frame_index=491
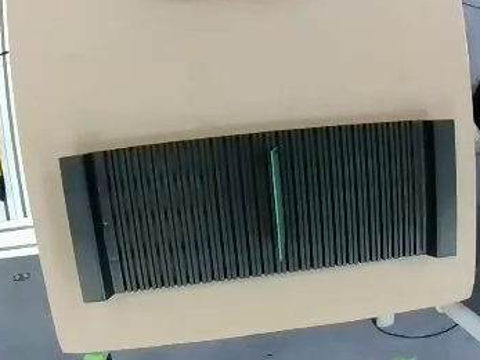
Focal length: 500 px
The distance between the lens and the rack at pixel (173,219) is 23.4 in.
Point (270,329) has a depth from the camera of 25.3 in.
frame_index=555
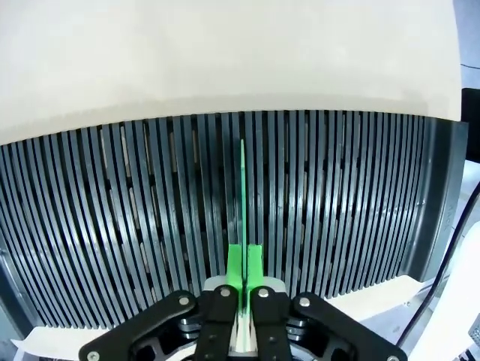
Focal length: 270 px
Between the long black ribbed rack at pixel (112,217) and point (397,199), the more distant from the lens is point (397,199).
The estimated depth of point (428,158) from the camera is 8.6 in.
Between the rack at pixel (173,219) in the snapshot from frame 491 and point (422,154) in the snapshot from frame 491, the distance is 12.8 in.
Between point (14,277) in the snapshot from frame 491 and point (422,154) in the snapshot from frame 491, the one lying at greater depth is point (14,277) in the snapshot from frame 491.
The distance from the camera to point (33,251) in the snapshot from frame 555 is 6.7 in.
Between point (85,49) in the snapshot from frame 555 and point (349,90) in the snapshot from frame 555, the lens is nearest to point (85,49) in the snapshot from frame 555.
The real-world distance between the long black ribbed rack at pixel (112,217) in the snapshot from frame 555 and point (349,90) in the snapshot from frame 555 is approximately 8.5 in.
